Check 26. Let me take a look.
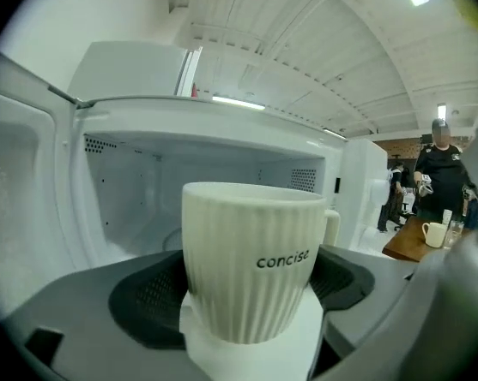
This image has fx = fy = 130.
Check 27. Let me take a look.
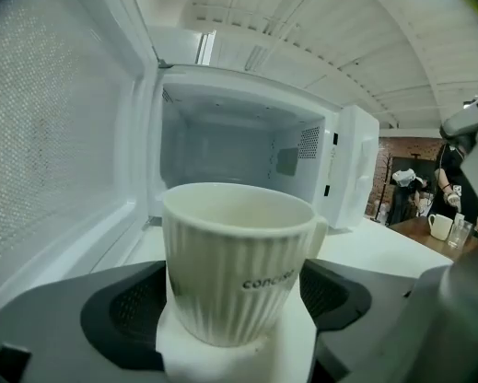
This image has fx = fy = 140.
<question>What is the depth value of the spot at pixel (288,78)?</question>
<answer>2537 millimeters.</answer>
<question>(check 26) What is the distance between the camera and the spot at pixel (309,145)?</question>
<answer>134 millimeters.</answer>
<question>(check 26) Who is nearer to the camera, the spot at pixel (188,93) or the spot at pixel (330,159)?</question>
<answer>The spot at pixel (330,159).</answer>
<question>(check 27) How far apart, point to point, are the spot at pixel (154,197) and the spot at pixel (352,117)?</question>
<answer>371 millimeters.</answer>
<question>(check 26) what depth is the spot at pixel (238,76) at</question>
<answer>2143 millimeters.</answer>
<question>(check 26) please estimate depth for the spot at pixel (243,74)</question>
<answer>2064 millimeters.</answer>
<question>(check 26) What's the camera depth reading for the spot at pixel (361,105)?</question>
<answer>2002 millimeters.</answer>
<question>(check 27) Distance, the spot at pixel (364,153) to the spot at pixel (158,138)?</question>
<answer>353 millimeters.</answer>
